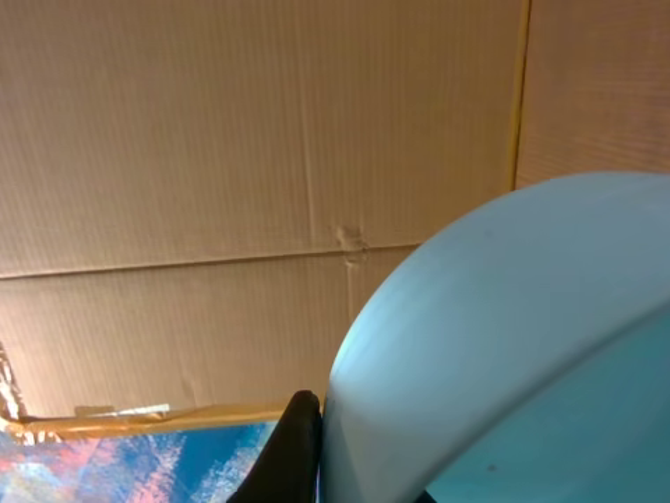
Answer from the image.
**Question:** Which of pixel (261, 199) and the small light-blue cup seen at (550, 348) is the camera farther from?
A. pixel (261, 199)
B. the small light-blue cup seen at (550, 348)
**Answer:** A.

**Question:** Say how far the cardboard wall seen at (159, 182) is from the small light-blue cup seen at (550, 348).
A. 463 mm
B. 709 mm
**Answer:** A.

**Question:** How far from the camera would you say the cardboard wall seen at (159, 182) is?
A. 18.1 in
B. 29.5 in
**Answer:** A.

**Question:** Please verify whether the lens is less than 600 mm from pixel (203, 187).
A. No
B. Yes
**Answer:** B.

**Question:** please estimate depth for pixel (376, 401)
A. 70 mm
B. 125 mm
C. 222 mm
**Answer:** A.

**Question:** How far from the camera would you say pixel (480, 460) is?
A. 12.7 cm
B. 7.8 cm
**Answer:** A.

